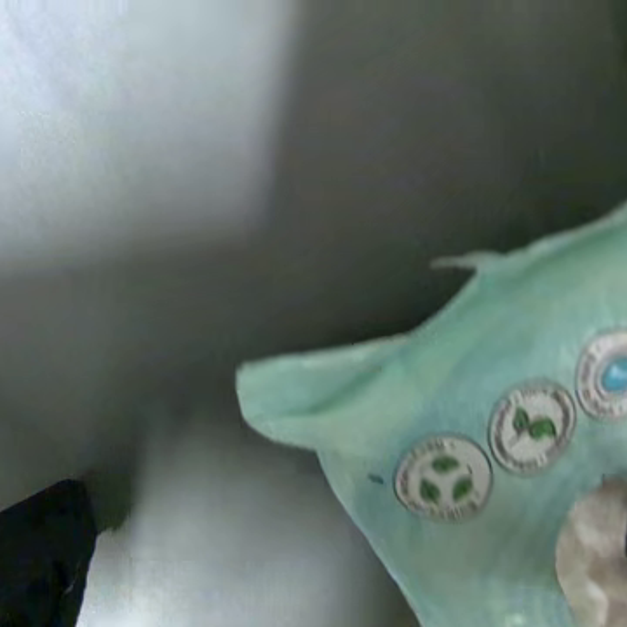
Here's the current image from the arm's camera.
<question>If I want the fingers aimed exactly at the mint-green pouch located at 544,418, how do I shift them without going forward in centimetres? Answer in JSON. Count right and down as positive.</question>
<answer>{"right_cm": 2.9, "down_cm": -2.1}</answer>
